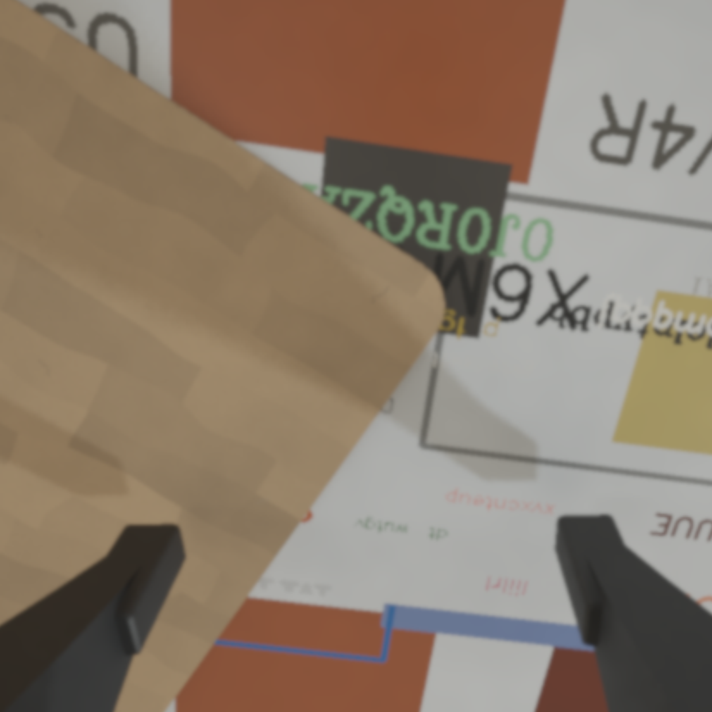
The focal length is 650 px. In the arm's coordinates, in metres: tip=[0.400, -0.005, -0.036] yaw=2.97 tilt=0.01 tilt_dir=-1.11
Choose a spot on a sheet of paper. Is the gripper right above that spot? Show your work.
Sheet of paper: at (602, 333)
Going straight down, the gripper lands at: (372, 506)
Gap right in the picture ≈ 0.040 m
Gap up in the picture ≈ 0.034 m
Picture right, in the arm's axes = (cos(yaw), sin(yaw)) = (cos(2.97), sin(2.97)) = (-0.985, 0.171)
Picture up, in the arm's axes = (-sin(yaw), cos(yaw)) = (-0.171, -0.985)
Move = gap right · picture right + gap up · picture up = 0.040 · (-0.985, 0.171) + 0.034 · (-0.171, -0.985) = (-0.045, -0.027) m
Target = tip + move = (0.400, -0.005) + (-0.045, -0.027) = (0.355, -0.032) m
Length of the move = √((-0.045)² + (-0.027)²) = 0.052 m
Lined up (within 0.02 m)? 0.052 ≥ 0.02, so no
